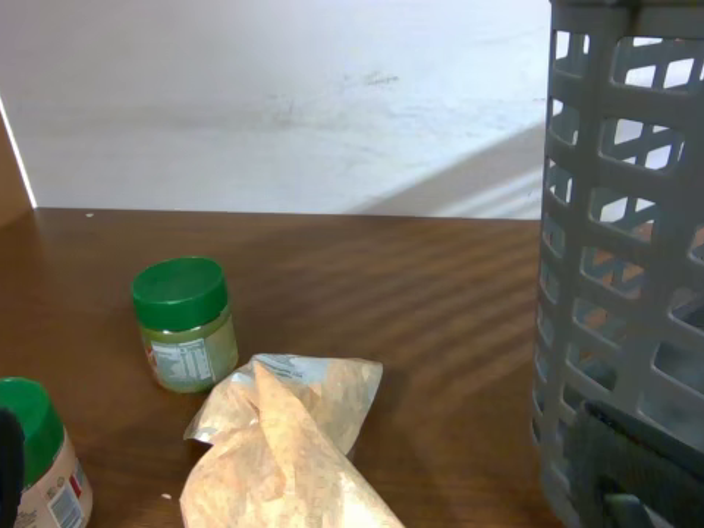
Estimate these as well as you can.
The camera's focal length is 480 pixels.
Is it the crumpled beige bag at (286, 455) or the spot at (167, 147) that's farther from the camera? The spot at (167, 147) is deeper.
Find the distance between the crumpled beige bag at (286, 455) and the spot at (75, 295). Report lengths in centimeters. approx 35.3 centimeters
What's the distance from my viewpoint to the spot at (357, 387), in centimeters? Depth: 30.5 centimeters.
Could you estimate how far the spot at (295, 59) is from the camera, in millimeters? Somewhere near 550 millimeters.
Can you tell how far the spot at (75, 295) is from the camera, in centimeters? Looks like 47.3 centimeters.
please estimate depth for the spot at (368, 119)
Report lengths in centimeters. Around 57.4 centimeters.
